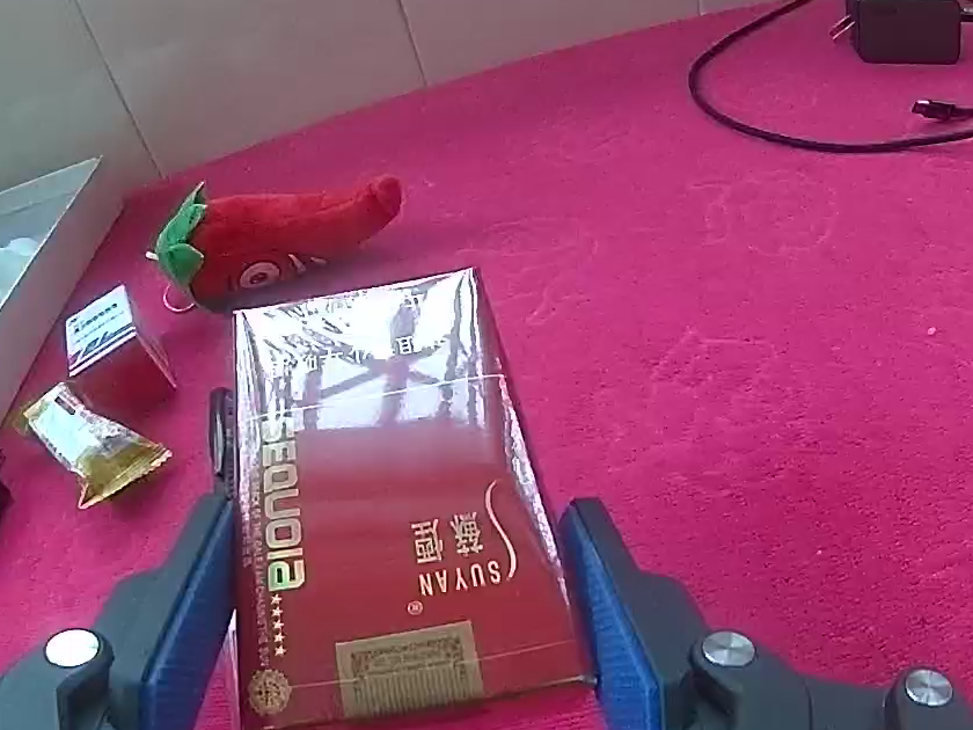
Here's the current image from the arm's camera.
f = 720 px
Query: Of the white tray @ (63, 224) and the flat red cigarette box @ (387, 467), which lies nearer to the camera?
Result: The flat red cigarette box is in front.
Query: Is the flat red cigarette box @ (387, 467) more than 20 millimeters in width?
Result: yes
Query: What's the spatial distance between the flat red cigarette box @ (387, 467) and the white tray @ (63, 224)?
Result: Estimated: 33.4 centimeters.
